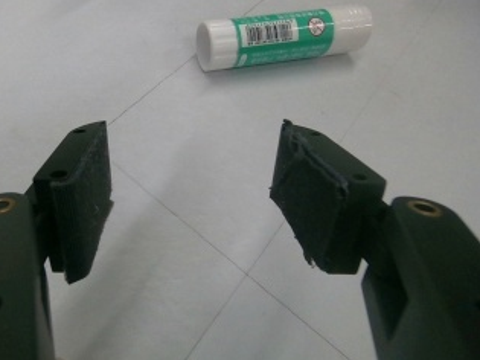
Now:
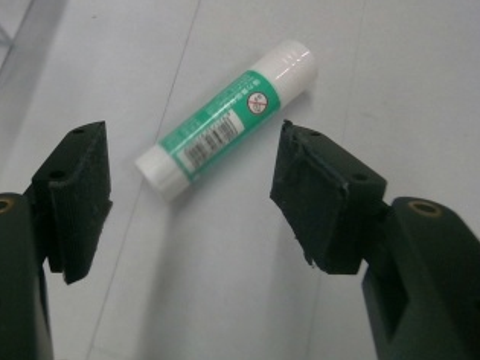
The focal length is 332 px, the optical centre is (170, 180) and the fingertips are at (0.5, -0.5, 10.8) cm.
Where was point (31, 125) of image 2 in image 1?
out of view
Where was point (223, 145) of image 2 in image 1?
[276, 40]
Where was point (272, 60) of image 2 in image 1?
[340, 9]
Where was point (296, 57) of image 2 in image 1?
[359, 14]
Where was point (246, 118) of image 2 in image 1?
[303, 32]
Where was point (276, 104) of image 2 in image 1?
[329, 39]
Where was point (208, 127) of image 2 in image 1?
[271, 20]
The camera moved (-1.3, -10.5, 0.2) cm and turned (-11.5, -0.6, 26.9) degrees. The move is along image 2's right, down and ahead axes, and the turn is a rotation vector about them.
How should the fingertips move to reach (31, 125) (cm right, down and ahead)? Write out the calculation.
In image 1: out of view, so can't triangulate
Depth ≈ 18.3 cm
Right of the camera = (x - centre x) · depth / focal length = (31 - 170) · 18.3 / 332 = -7.7 cm
Down from the camera = (y - centre y) · depth / focal length = (125 - 180) · 18.3 / 332 = -3.0 cm
From the fingertips = (right, down, depth) - fingertips = (-7.7, -3.0, 18.3) - (0.5, -0.5, 10.8) = (-8.2, -2.5, 7.5) cm
Would closing now pinch that exact spot? no
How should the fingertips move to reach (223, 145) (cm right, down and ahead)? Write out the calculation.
In image 1: (276, 40)
Lens distortion: small
Without the rotation = (276, 40) rotated by (11.5, 0.6, -26.9) degrees = (192, -85)
Disparity in y = -85 - 145 = -230 px
Pixels from centre = -85 - 180 = -265 px
Depth = (focal length · move down - pixels from centre · move ahead) / disparity = (332 · (-10.5) - (-265) · 0.2) / (-230) = (-3486 - (-53)) / (-230) = -3433 / (-230) = 14.9 cm
Right of the camera = (x - centre x) · depth / focal length = (223 - 170) · 14.9 / 332 = 2.4 cm
Down from the camera = (y - centre y) · depth / focal length = (145 - 180) · 14.9 / 332 = -1.6 cm
From the fingertips = (right, down, depth) - fingertips = (2.4, -1.6, 14.9) - (0.5, -0.5, 10.8) = (1.9, -1.1, 4.1) cm
Would closing now pinch that exact spot? no
